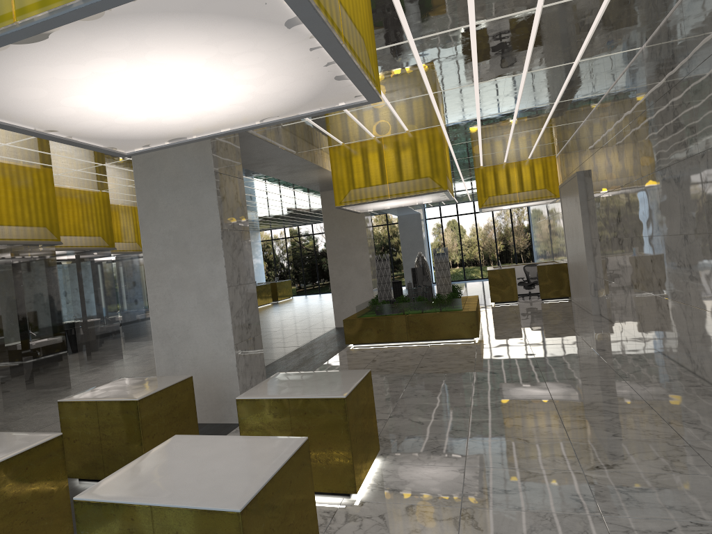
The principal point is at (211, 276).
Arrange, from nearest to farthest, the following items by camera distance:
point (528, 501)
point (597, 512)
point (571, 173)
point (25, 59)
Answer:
1. point (25, 59)
2. point (597, 512)
3. point (528, 501)
4. point (571, 173)

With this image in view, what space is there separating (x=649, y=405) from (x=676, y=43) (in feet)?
18.4

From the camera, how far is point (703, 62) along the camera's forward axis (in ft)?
27.2

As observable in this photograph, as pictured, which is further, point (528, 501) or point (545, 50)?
point (545, 50)

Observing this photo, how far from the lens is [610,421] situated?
321 inches

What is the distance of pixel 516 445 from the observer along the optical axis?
7.60 m

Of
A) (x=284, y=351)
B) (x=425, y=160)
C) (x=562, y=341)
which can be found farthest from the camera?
(x=284, y=351)

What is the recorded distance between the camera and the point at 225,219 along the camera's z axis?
10442 millimetres

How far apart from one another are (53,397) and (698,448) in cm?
1250

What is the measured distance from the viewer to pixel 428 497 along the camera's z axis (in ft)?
20.7

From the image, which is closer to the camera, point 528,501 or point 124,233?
point 528,501

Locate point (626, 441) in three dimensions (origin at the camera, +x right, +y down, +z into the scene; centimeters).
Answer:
(511, 203, 731)

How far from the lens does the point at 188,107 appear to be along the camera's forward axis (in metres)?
5.43

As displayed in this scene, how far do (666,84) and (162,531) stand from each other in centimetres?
1113

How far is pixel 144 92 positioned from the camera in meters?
4.85

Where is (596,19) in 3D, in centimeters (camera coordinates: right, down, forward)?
(610, -406, 939)

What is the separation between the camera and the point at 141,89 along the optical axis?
4773 mm

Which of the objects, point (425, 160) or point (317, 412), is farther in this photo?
point (425, 160)

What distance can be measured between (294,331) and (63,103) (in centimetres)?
1961

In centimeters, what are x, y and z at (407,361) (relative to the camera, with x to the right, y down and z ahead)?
(473, 206, 1436)

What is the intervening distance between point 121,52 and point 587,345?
13.9 metres

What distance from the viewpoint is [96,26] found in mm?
3527

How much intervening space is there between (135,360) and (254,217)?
1964 cm
